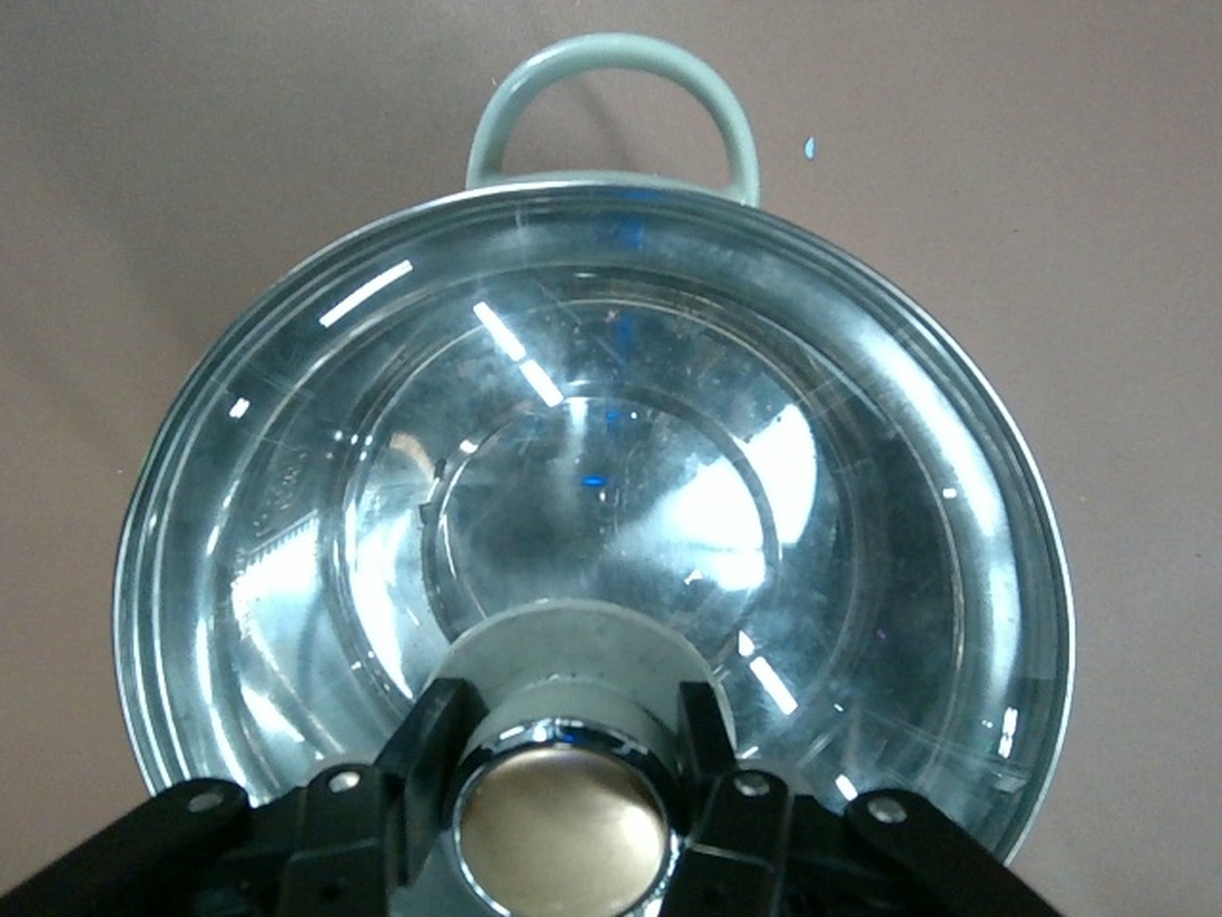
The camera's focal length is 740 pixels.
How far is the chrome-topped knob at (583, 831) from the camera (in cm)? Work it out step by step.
True span ≈ 3.8 cm
Opposite edges: (455, 831), (667, 831)
Span in pixels = 667 - 455 = 212 px
Depth = focal length · true span / span in pixels = 740 · 3.8 / 212 = 13.3 cm
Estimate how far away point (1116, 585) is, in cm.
31.3
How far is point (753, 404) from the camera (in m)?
0.214
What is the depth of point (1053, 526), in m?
0.179
